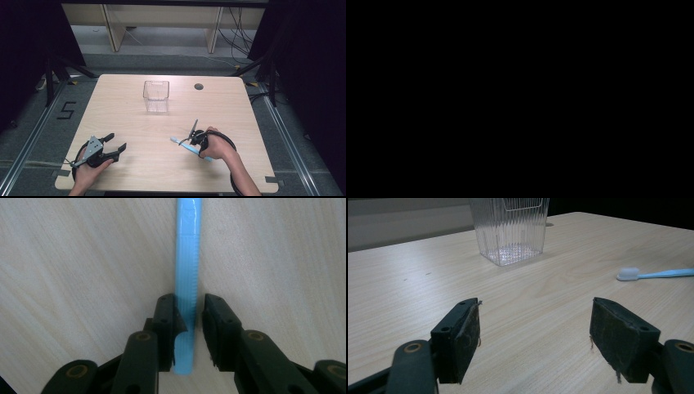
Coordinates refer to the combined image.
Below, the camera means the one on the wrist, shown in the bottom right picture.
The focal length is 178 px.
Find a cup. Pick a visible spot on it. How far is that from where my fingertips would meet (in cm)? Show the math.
Where the fingertips would meet: at (536, 308), depth ~ 11.4 cm
Cup: at (510, 230), depth ~ 26.6 cm
Ahead = object depth - fingertip depth = 26.6 - 11.4 = 15.2 cm
Right of the fingertips ~ -2.6 cm
Down from the fingertips ~ -10.6 cm
Total distance = sqrt(ahead**2 + right**2 + down**2) = sqrt(15.2**2 + (-2.6)**2 + (-10.6)**2) = 18.7 cm
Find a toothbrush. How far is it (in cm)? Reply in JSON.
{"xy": [655, 275], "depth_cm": 25.7}
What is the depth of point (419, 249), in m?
0.366
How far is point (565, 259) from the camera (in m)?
0.319
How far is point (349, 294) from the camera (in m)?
0.229
